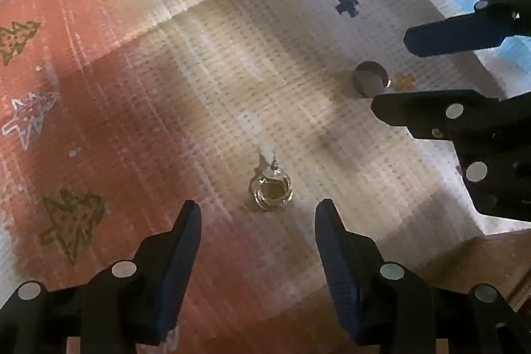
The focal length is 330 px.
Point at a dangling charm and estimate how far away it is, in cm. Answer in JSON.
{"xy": [271, 187], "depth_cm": 15.0}
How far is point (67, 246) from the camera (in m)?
0.133
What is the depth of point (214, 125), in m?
0.159
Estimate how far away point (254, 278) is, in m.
0.136
